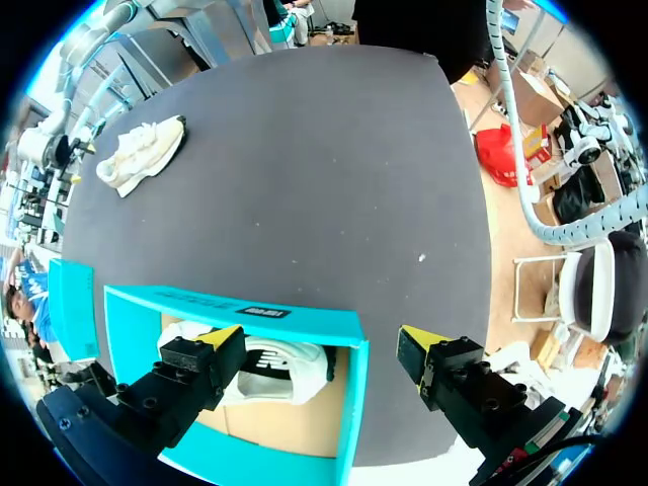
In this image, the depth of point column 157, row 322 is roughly 30.6 cm.
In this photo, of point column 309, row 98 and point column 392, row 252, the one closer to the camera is point column 392, row 252.
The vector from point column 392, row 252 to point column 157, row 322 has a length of 44.3 cm.
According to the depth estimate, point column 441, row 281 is 28.5 cm from the camera.
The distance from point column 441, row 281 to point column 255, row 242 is 29.2 cm.
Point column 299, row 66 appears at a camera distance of 37.6 cm.
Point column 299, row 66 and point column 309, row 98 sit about 14.3 cm from each other.
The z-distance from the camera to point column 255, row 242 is 32.2 cm.
